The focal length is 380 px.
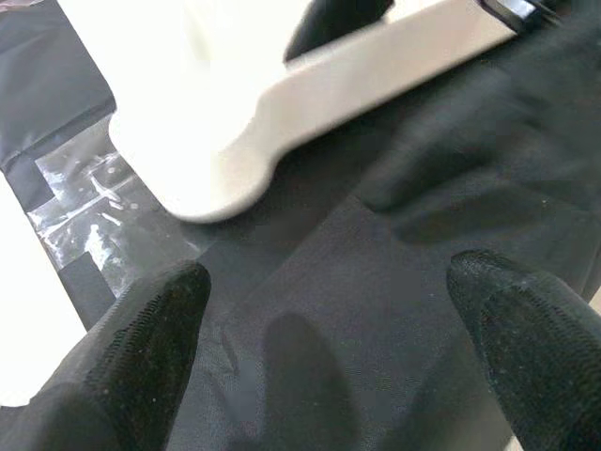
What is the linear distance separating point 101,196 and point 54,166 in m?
0.055

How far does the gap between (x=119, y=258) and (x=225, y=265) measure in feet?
0.168

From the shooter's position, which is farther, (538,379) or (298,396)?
(298,396)

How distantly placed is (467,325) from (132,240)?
14.9 centimetres

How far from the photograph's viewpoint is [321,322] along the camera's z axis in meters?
0.149

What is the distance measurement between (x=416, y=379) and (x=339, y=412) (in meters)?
0.029

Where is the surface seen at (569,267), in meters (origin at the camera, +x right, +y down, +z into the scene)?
(0.109, 0.017, 0.158)

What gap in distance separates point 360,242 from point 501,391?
95 millimetres

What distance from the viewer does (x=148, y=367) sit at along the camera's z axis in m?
0.066

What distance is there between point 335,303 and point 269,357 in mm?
33

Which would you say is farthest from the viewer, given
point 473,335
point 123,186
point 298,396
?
point 123,186

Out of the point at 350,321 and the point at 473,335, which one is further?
the point at 350,321

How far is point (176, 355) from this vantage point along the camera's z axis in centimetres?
7.7

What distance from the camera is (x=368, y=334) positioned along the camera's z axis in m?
0.144

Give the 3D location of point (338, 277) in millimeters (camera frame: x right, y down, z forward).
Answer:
(14, 22, 160)

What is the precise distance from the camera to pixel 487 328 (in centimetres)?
8.3

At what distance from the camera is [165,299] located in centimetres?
7.6

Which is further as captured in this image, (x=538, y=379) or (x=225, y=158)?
(x=225, y=158)

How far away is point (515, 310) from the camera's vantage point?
74 millimetres

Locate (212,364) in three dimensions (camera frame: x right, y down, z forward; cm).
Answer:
(-3.5, 5.2, 14.3)

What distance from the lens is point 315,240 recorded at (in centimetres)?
17.1

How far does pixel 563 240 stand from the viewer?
0.537 feet

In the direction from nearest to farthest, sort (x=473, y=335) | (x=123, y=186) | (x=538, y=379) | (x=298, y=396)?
(x=538, y=379) → (x=473, y=335) → (x=298, y=396) → (x=123, y=186)
